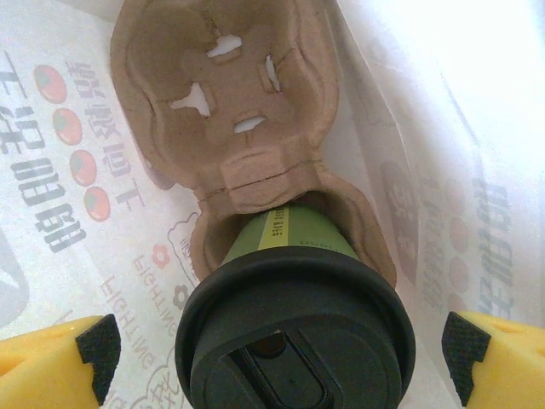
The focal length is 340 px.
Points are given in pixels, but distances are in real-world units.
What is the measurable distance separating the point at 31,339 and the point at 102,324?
1.5 centimetres

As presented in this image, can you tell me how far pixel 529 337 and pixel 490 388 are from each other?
0.046 ft

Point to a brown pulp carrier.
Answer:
(230, 94)

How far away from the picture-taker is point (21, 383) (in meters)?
0.061

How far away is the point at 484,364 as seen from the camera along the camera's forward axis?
2.98 inches

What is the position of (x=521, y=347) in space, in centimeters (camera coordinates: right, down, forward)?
(5.1, 2.8, 6.8)

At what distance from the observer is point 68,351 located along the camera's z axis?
73 millimetres

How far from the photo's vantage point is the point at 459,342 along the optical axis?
0.279ft

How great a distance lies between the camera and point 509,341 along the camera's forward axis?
7.0cm

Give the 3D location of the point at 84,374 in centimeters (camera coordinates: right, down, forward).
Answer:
(-4.4, 3.9, 7.9)

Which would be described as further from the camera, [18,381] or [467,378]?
[467,378]

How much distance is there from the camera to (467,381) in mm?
82

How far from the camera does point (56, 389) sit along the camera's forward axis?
69 millimetres

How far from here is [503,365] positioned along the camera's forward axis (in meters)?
0.069

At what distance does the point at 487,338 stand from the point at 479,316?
0.011m

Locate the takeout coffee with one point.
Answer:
[298,247]

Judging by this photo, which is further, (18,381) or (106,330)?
(106,330)
